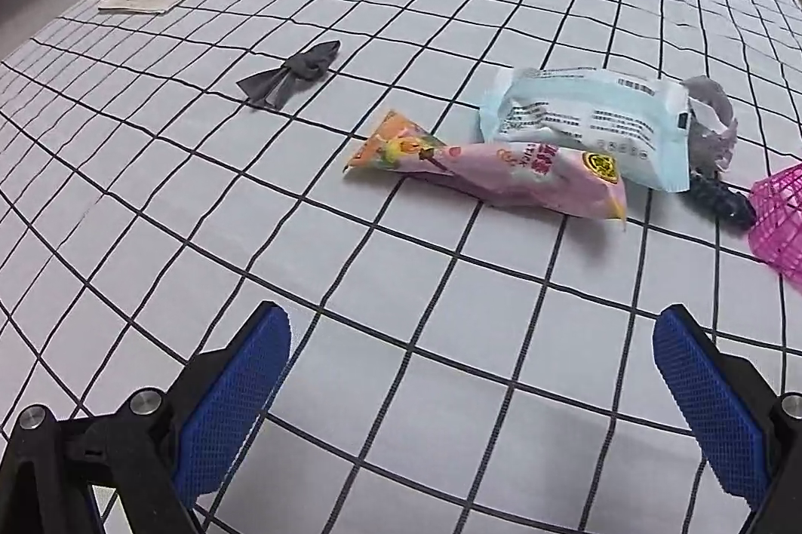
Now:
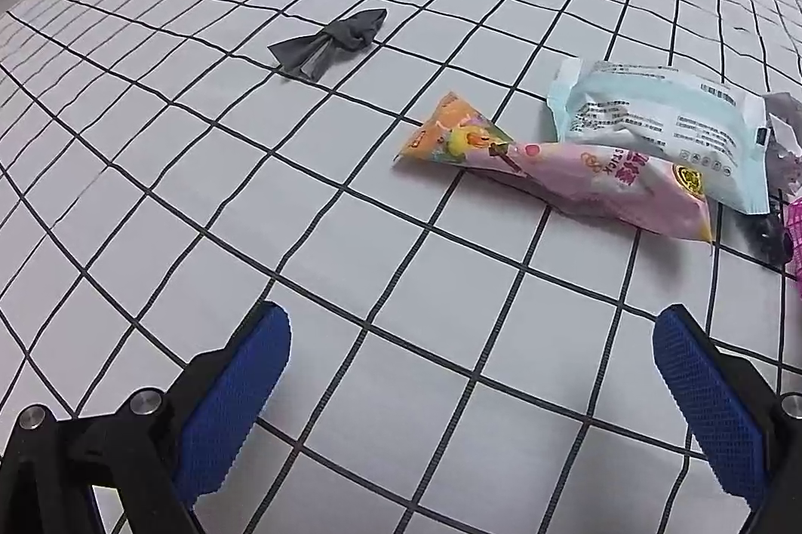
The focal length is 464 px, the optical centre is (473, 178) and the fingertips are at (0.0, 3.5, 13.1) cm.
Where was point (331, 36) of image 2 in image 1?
[290, 69]
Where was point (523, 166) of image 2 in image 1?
[449, 166]
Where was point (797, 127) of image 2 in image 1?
[720, 108]
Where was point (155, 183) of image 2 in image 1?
[144, 206]
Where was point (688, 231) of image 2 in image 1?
[602, 210]
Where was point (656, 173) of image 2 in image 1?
[565, 161]
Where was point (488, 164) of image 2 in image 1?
[419, 167]
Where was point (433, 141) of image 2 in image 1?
[372, 151]
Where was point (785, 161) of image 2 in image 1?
[710, 140]
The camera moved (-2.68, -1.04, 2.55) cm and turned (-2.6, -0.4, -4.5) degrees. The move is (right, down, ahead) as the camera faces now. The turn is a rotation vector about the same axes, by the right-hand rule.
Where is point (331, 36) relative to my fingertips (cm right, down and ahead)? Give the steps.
Same point in image 1: (290, 69)
Lens distortion: too large to triangulate
Depth ~ 22.4 cm
Right of the camera ~ -7.3 cm
Down from the camera ~ -7.4 cm
From the fingertips = (right, down, depth) - fingertips = (-7.3, -7.4, 22.4) - (0.0, 3.5, 13.1) = (-7.3, -10.9, 9.3) cm
Would closing now pinch that exact spot? no
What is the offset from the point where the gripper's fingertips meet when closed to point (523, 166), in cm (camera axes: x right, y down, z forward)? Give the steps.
Same point in image 1: (449, 166)
Lens distortion: small
With the camera's turn undone = (449, 166) rotated by (2.6, 0.4, 4.5) degrees = (454, 143)
Parallax in x = 454 - 523 = -69 px
Pixels from centre = 454 - 473 = -19 px
Depth = (focal length * move right - pixels from centre * move ahead) / parallax = (464 * (-2.68) - (-19) * 2.55) / (-69) = (-1243.52 - (-48.45)) / (-69) = -1195.07 / (-69) = 17.3 cm
Right of the camera = (x - centre x) * depth / focal length = (523 - 473) * 17.3 / 464 = 1.9 cm
Down from the camera = (y - centre y) * depth / focal length = (166 - 178) * 17.3 / 464 = -0.4 cm
From the fingertips = (right, down, depth) - fingertips = (1.9, -0.4, 17.3) - (0.0, 3.5, 13.1) = (1.9, -3.9, 4.2) cm
Would closing now pinch that exact spot? no
